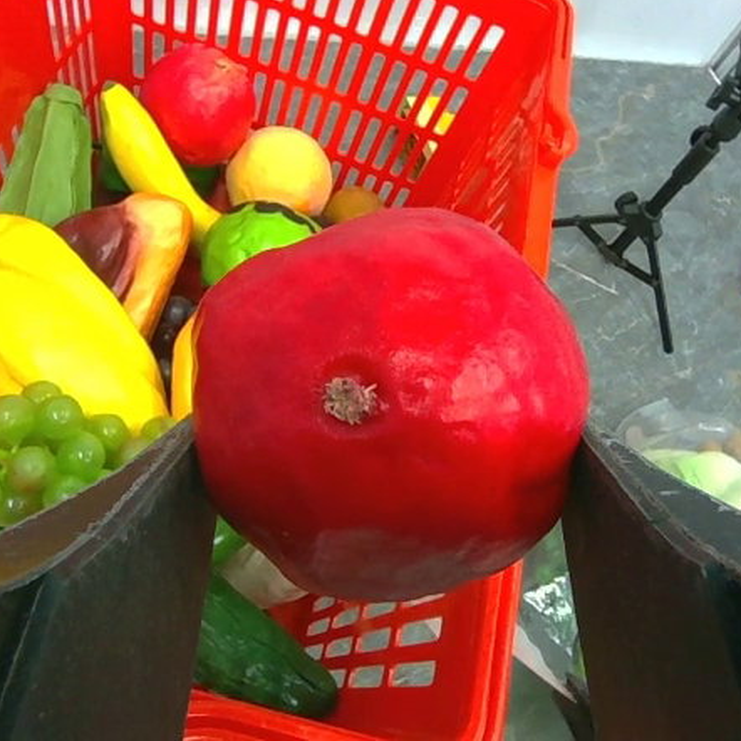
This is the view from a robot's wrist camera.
the red fruit at x=391, y=396 how wide
Use cm. No need to be exact. Leave out the unit.
7
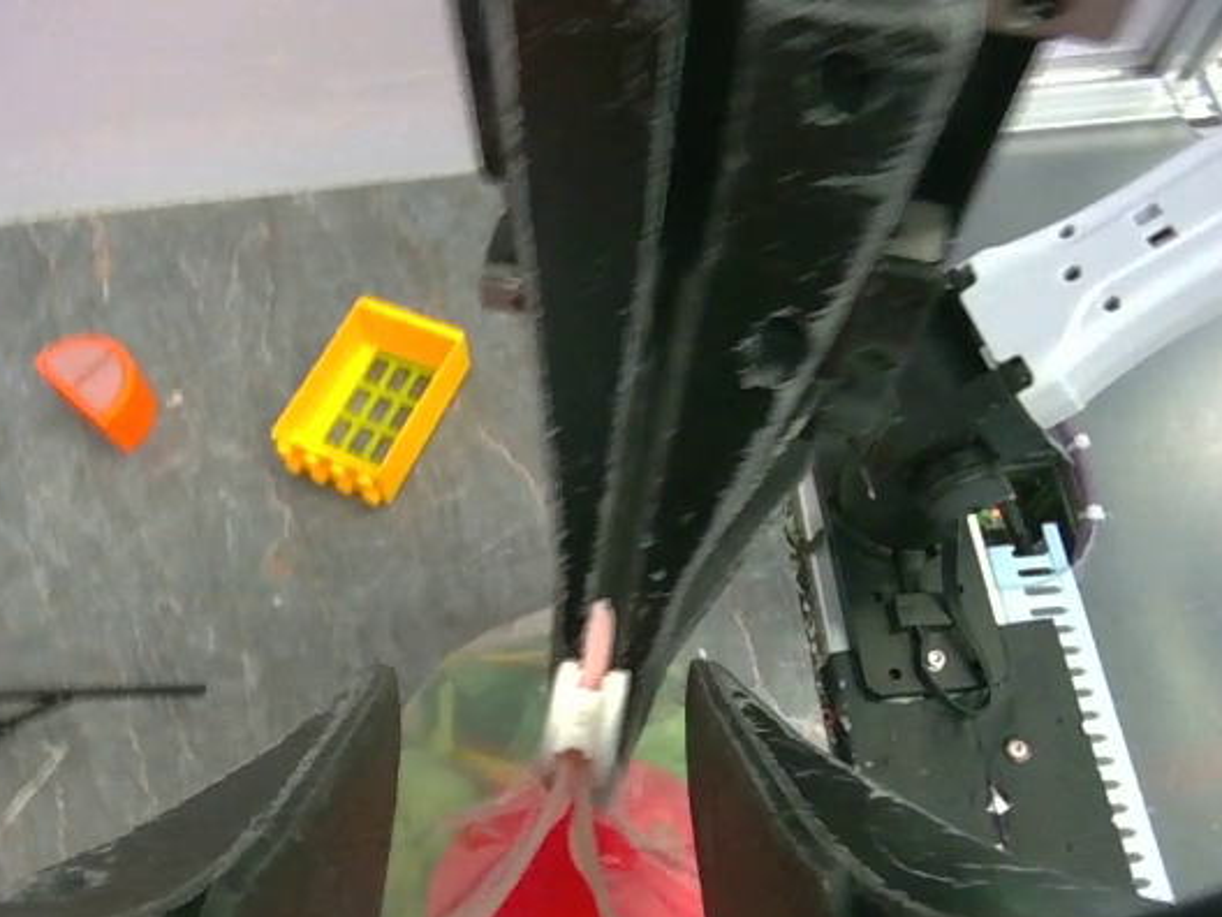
the orange block at x=91, y=369 how wide
Use cm. No need to be exact. Leave out the unit.
4
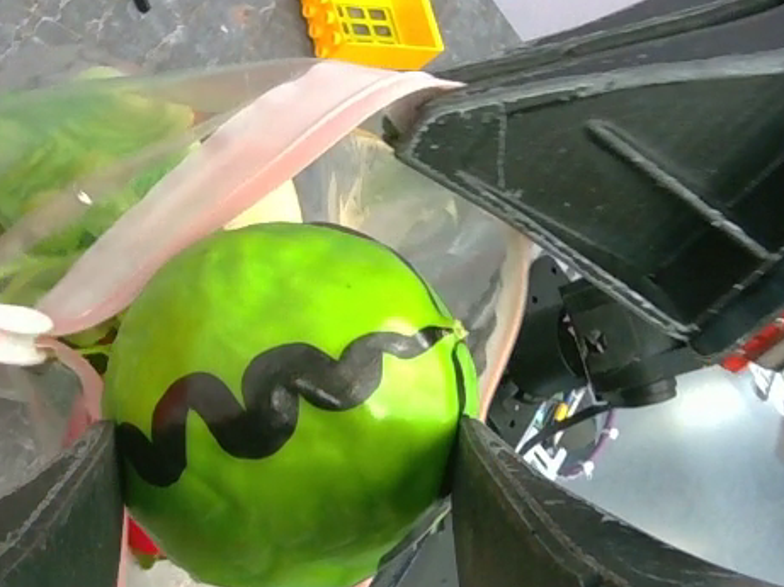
the lime-green fruit how wide
Use cm. No need to be exact. Leave out the unit.
7
